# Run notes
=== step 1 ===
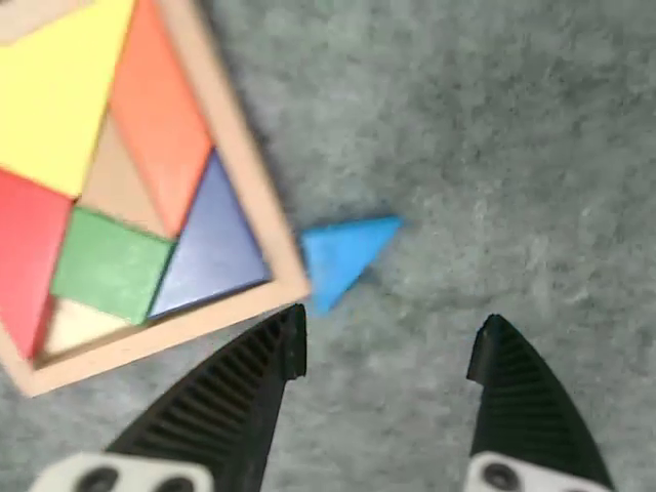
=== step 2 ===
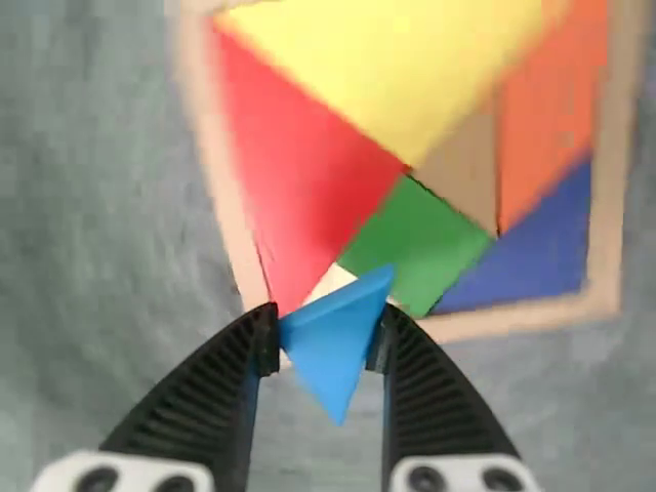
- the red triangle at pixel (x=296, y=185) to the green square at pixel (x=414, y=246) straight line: 4.5 cm
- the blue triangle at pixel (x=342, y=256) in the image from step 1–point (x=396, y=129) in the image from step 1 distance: 4.7 cm
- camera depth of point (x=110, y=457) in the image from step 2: 7.5 cm
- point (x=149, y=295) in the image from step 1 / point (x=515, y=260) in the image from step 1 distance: 13.5 cm
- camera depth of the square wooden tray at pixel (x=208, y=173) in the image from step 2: 15.4 cm
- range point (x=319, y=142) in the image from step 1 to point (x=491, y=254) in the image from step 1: 7.4 cm
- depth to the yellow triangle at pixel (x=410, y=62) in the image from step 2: 13.5 cm
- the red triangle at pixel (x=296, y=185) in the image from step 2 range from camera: 15.3 cm
